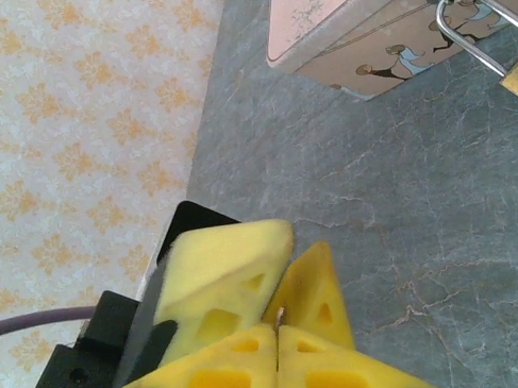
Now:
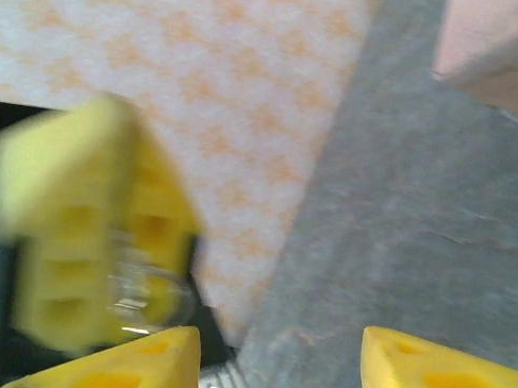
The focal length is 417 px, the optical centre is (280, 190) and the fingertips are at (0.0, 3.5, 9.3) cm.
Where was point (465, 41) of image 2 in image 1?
[289, 24]
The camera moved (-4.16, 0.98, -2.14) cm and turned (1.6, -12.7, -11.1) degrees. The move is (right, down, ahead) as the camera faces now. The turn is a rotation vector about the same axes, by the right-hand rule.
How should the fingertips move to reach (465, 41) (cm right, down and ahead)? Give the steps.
Same point in image 1: (289, 24)
Lens distortion: small
Without the rotation = (289, 24) rotated by (-1.6, 12.7, 11.1) degrees = (414, 45)
Shift in x = 414 - 465 = -51 px
Pixels from centre = 414 - 280 = 134 px
Depth = (focal length * move right - pixels from centre * move ahead) / shift = (417 * (-4.16) - 134 * (-2.14)) / (-51) = (-1734.72 - (-286.76)) / (-51) = -1447.96 / (-51) = 28.4 cm
Right of the camera = (x - centre x) * depth / focal length = (465 - 280) * 28.4 / 417 = 12.6 cm
Down from the camera = (y - centre y) * depth / focal length = (41 - 190) * 28.4 / 417 = -10.1 cm
Offset = (right, down, depth) - fingertips = (12.6, -10.1, 28.4) - (0.0, 3.5, 9.3) = (12.6, -13.6, 19.1) cm
Between the fingers? no
